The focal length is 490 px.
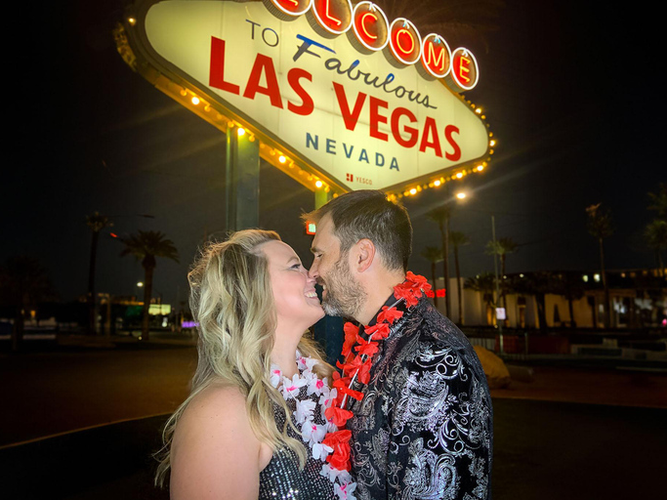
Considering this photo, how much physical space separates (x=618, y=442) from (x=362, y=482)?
7143 mm

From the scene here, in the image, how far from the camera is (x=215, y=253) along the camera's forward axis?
2831mm

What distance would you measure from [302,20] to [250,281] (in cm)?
492

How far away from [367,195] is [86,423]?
9.27 metres

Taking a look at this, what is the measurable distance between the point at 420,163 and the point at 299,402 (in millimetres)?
5440

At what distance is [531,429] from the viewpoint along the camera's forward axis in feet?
27.1

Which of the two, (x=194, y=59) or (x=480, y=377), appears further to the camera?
(x=194, y=59)

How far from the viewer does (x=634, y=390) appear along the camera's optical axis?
44.6 ft

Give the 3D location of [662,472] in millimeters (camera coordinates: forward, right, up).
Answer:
(6173, 4172, -2817)

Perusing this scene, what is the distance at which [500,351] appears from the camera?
2539 centimetres

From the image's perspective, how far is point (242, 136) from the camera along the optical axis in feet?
18.6

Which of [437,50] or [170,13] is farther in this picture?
[437,50]

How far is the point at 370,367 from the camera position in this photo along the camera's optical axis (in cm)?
228

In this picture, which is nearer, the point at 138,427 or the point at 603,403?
the point at 138,427

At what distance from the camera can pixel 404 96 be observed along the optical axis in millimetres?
7482

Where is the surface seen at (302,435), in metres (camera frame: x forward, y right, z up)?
(2.49, -0.16, -0.95)

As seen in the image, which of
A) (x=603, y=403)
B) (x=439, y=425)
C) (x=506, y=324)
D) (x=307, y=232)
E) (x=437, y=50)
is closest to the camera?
(x=439, y=425)

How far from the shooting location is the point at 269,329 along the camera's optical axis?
9.10 ft

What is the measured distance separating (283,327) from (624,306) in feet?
245

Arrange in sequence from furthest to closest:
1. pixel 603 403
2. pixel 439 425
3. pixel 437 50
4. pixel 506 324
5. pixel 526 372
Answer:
1. pixel 506 324
2. pixel 526 372
3. pixel 603 403
4. pixel 437 50
5. pixel 439 425

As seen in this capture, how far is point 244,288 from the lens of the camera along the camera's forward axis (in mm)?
2681

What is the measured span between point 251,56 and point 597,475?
21.9 ft

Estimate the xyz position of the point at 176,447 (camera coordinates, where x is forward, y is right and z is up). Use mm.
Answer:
(2026, -657, -827)
